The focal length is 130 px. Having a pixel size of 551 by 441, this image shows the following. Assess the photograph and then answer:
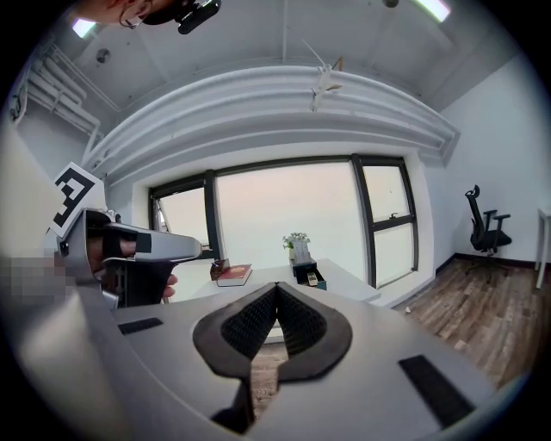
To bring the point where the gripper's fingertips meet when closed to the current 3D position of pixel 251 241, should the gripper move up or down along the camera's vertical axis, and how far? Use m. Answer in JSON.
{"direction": "down", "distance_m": 0.180}

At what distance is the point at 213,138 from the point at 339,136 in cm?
122.4

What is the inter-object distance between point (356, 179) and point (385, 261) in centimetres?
111.3

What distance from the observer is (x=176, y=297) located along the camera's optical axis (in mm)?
1262

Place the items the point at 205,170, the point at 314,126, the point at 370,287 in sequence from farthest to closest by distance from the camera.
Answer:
the point at 205,170 > the point at 314,126 > the point at 370,287

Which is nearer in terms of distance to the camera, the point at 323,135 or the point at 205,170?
the point at 323,135

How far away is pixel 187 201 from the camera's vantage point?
1414mm

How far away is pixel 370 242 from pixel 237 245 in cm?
148.7

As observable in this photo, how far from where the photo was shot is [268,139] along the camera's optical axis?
105.9cm

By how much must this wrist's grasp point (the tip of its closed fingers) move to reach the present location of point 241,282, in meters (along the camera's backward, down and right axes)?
(-0.605, 0.323, -0.205)

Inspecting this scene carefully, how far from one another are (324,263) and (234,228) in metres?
0.951

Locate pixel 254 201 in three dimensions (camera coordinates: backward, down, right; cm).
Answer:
(-137.1, -19.9, -24.5)

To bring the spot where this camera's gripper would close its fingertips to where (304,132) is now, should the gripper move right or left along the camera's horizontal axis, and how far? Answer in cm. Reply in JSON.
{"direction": "right", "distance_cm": 26.3}

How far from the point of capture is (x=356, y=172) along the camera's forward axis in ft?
4.362

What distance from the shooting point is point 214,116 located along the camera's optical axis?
2.632 ft

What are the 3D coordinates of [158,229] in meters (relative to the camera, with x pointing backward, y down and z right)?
(-1.351, 0.130, -1.549)

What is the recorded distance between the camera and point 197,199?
1.416m

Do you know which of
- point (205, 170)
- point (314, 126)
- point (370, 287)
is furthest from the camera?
point (205, 170)

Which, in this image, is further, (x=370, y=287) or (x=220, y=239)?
(x=220, y=239)

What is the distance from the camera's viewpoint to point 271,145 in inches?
41.35

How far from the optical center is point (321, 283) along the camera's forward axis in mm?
530

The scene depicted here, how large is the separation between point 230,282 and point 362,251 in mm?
1454

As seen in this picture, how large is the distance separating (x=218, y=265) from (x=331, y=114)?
1.623 meters

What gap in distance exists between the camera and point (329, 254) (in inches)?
53.30

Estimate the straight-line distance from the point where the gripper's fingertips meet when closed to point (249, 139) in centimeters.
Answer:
125.1

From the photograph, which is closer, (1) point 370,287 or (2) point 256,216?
(1) point 370,287

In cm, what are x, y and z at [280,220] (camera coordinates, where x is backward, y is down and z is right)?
(-136.4, 1.4, 3.2)
